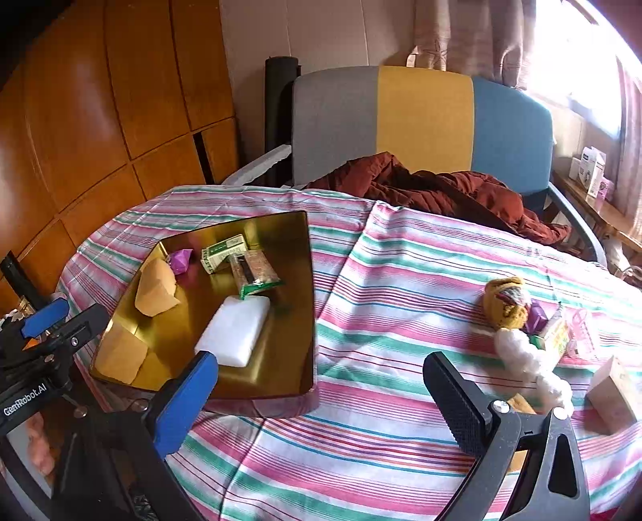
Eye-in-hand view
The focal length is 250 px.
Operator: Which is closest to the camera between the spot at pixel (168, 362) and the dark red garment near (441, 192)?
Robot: the spot at pixel (168, 362)
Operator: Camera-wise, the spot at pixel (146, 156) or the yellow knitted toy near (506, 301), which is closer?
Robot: the yellow knitted toy near (506, 301)
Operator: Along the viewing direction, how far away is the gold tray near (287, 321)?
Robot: 28.2 centimeters
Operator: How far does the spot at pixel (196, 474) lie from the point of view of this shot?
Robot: 15.4 centimeters
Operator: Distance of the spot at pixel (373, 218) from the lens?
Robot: 42.6 centimeters
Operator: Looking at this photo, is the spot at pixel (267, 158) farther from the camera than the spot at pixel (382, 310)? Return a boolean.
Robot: true
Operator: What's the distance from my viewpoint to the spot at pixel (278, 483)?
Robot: 15.1 centimeters
